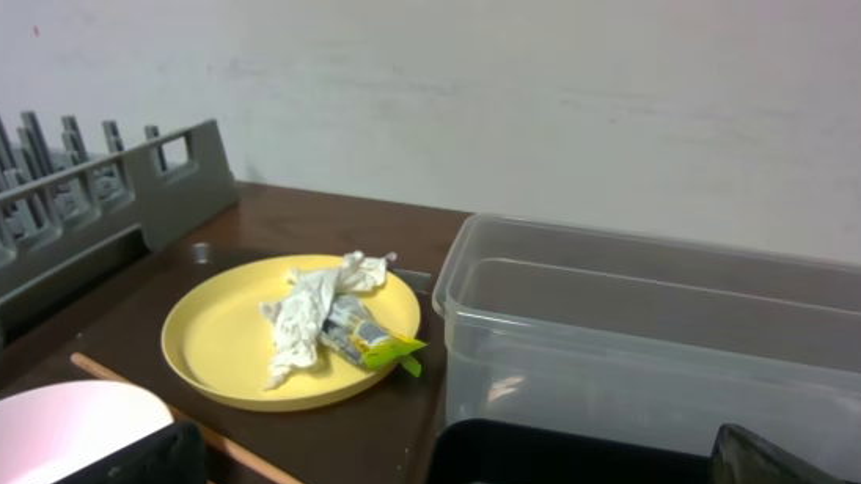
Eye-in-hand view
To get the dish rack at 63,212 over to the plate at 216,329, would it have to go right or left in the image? Right.
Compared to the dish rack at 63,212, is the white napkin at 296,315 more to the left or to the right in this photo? Right.
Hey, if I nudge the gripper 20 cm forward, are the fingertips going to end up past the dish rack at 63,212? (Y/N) N.
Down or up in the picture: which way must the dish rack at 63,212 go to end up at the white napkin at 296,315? Down.
